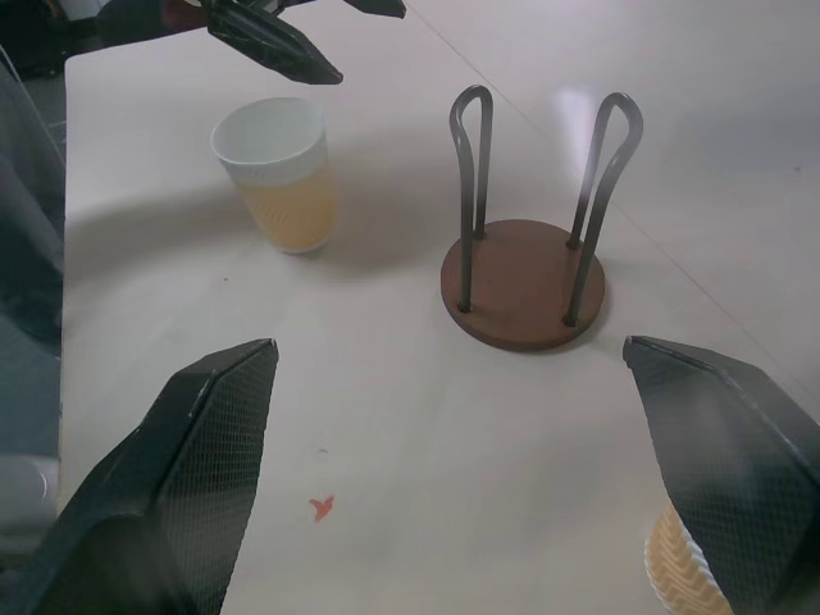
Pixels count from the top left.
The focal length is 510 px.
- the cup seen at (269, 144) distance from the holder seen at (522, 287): 19.3 centimeters.
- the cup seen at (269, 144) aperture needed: 6.0 centimeters.
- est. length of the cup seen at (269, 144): 10.1 centimeters.
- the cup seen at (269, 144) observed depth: 34.1 centimeters.
